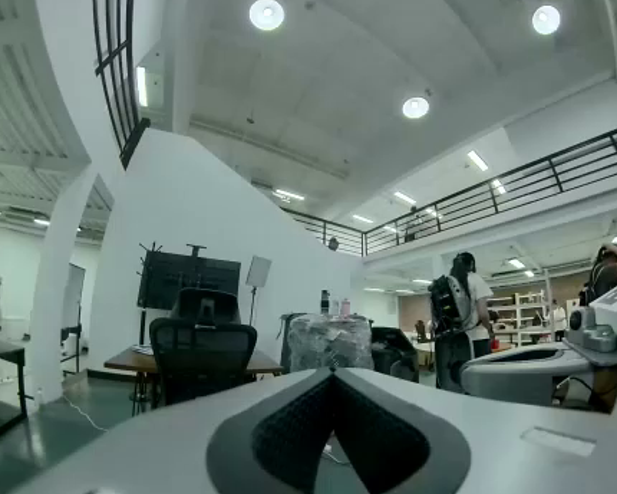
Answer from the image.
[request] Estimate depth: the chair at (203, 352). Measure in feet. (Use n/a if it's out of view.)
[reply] 3.0 feet
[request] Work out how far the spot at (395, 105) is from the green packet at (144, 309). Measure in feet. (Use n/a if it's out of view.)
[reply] n/a
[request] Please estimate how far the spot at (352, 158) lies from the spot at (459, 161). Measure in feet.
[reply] 11.3 feet
